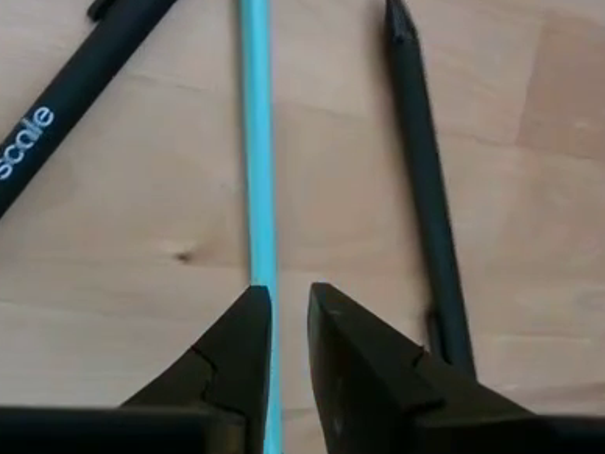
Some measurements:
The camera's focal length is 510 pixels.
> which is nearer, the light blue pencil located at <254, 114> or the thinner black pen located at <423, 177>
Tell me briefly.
The light blue pencil is closer to the camera.
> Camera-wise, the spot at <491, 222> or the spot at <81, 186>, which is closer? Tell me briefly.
the spot at <81, 186>
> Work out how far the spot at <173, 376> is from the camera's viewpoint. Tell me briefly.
It's roughly 64 mm from the lens.
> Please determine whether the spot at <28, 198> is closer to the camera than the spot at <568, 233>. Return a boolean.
True
